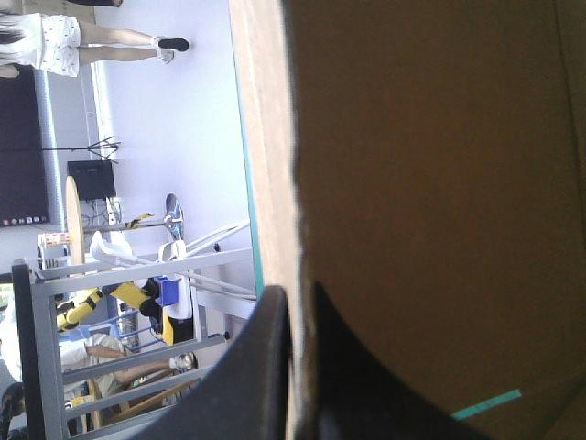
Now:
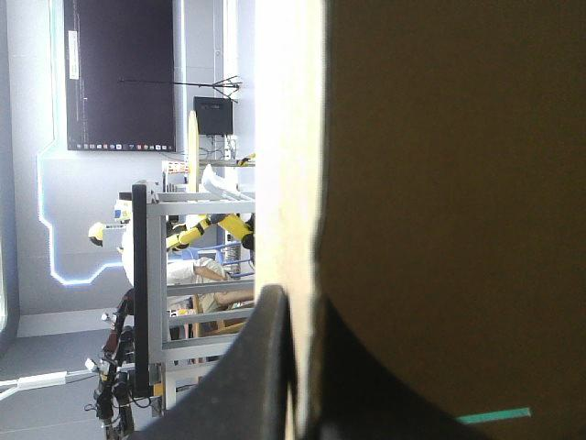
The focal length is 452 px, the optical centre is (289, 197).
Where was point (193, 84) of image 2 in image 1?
[65, 149]
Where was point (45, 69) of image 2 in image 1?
out of view
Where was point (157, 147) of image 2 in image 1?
[29, 219]
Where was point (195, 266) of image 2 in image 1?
[87, 346]
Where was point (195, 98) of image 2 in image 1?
[69, 163]
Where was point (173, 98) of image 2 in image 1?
[43, 165]
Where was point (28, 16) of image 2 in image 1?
out of view
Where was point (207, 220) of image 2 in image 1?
[98, 292]
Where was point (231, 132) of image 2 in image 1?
[113, 194]
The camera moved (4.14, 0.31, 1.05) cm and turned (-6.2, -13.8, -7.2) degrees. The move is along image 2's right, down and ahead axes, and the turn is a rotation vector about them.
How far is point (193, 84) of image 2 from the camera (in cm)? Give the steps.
In image 1: (65, 149)
Lens distortion: small
Corrected for the turn = (65, 149) rotated by (6.2, 13.8, 7.2) degrees = (195, 85)
Shift in x = 195 - 193 = 2 px, too small to triangulate
Estimated depth: about 527.9 cm
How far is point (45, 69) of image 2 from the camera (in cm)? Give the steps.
In image 1: out of view, so can't triangulate
Estimated depth: about 485.4 cm
